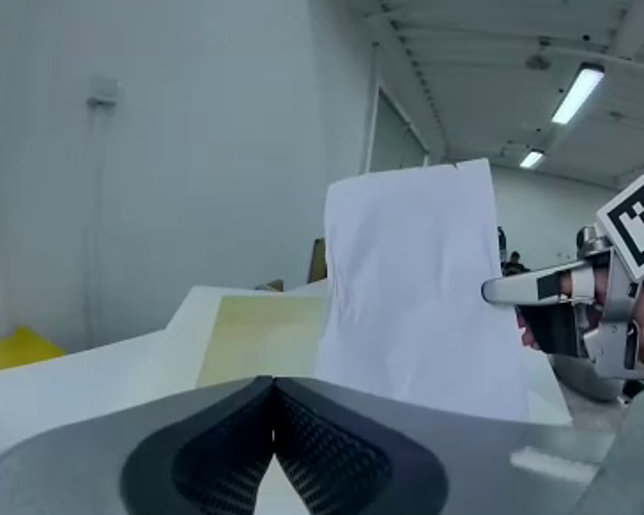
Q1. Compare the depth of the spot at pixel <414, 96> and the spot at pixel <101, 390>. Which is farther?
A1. the spot at pixel <414, 96>

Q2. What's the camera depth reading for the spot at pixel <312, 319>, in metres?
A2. around 0.482 m

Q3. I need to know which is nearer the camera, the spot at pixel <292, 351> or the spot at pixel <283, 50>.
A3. the spot at pixel <292, 351>

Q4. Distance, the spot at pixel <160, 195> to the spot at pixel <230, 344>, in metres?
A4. around 0.700 m

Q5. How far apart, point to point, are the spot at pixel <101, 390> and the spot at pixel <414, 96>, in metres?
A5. around 3.812 m

